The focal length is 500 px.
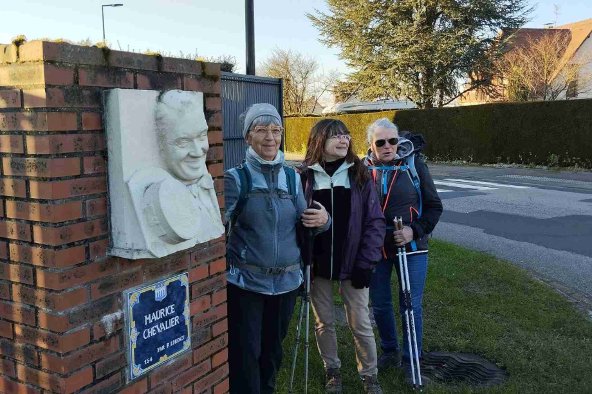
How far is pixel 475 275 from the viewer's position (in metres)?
5.93

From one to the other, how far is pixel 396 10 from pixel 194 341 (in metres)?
23.2

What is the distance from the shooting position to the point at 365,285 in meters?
3.38

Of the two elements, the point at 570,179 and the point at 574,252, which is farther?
the point at 570,179

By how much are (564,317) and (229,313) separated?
11.2 feet

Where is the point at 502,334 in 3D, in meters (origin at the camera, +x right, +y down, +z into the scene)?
(1.78, 1.19, 4.34)

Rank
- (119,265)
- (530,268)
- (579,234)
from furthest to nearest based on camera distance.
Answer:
(579,234), (530,268), (119,265)

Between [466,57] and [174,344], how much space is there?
23481 mm

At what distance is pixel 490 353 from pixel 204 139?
3112 millimetres

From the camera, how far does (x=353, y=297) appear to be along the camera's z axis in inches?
136

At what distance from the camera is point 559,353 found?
393 centimetres

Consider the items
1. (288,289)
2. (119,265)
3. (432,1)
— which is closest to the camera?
(119,265)

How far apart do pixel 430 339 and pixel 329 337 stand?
117 centimetres

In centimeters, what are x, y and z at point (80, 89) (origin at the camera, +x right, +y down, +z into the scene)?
(-72, -36, 168)

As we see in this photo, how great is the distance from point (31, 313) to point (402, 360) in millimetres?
2837

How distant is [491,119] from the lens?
18641mm

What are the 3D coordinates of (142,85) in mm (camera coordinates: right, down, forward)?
(-582, -422, 1907)

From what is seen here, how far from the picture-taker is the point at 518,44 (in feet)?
106

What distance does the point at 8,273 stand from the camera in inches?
70.0

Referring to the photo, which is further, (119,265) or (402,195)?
(402,195)

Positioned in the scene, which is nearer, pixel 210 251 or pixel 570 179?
pixel 210 251

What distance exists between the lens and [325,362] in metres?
3.57

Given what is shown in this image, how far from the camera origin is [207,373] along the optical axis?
2.35m
